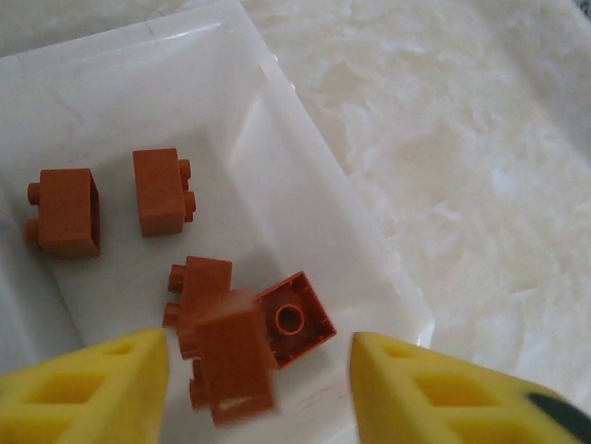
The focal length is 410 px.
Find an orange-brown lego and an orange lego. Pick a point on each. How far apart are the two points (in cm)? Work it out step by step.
Orange-brown lego: at (65, 231), depth ≈ 15.8 cm
Orange lego: at (298, 321), depth ≈ 17.8 cm
Difference across the image ≈ 10.2 cm
Depth difference = 17.8 - 15.8 = 2.0 cm
Total distance = √(difference across the image² + depth difference²) = √(10.2² + 2.0²) = 10.4 cm
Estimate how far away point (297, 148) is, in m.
0.15
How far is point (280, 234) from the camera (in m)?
0.19
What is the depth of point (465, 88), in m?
0.28
